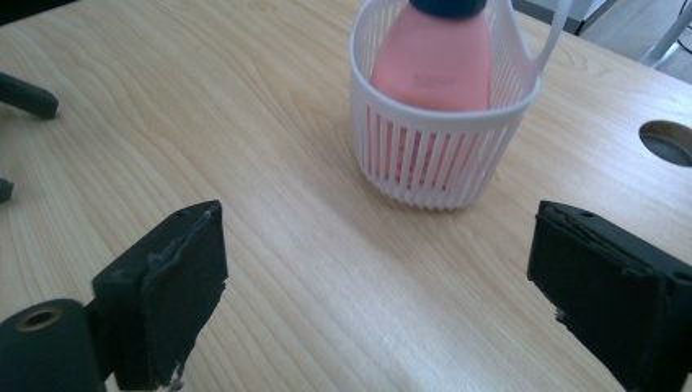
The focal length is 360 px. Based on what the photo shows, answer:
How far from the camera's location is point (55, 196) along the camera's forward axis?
0.250 metres

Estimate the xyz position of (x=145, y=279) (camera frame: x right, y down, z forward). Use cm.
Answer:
(-3.4, 1.5, 6.1)

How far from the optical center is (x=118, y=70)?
1.089 ft

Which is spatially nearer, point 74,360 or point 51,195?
point 74,360

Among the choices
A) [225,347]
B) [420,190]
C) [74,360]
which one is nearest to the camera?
[74,360]

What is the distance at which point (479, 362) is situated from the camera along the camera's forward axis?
18.6cm

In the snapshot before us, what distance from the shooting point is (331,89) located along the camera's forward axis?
31.3 centimetres

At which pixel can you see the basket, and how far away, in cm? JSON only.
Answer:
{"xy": [444, 159], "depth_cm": 18.7}

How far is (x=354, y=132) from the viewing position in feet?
0.736

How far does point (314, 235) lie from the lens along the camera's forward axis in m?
0.229

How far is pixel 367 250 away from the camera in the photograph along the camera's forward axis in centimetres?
22.3

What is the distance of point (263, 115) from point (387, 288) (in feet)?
0.575

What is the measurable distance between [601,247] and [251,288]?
0.593 ft

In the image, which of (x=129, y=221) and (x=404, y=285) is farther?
(x=129, y=221)

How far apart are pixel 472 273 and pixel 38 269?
26.8 centimetres

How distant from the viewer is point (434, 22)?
166 mm

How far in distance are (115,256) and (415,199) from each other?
0.635ft

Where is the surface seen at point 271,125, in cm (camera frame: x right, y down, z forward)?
(-6.0, -5.7, 28.8)
